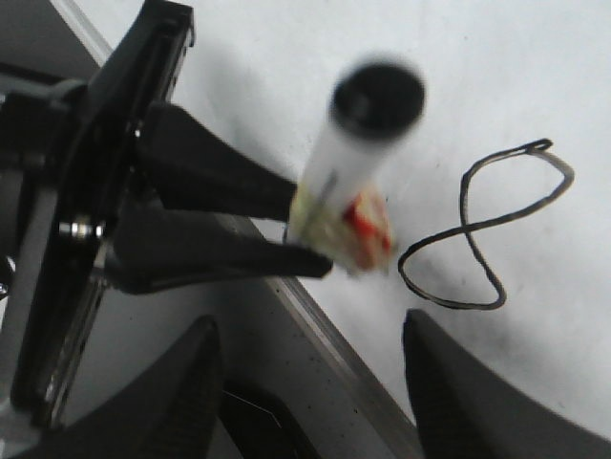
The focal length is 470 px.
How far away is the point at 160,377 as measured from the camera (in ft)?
0.274

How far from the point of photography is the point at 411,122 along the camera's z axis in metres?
0.096

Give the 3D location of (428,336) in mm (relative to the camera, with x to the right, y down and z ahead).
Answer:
(24, 24, 95)

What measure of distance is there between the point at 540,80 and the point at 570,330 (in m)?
0.088

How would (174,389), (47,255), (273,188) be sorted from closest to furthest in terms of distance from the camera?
(174,389), (47,255), (273,188)

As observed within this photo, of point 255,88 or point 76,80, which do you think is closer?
point 76,80

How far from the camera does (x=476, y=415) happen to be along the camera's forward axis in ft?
0.226

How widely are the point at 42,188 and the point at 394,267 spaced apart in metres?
0.145

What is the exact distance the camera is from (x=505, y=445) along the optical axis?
0.061 meters

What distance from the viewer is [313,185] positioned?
141 millimetres

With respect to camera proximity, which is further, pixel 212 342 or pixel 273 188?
pixel 273 188

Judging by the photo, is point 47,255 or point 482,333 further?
point 482,333

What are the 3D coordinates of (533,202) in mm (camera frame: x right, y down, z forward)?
(80, -6, 168)

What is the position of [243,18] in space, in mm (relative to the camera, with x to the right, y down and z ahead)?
(-35, -108, 253)

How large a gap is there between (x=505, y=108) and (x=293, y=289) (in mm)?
149

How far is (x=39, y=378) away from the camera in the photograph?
0.434 feet

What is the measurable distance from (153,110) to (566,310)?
15.9 cm

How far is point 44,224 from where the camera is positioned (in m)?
0.130

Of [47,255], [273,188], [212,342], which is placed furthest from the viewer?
[273,188]

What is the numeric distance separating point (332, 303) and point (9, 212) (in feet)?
0.521

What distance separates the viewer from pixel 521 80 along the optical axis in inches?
6.39

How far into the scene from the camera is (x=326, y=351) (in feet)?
0.825

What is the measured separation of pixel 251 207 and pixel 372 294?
95mm
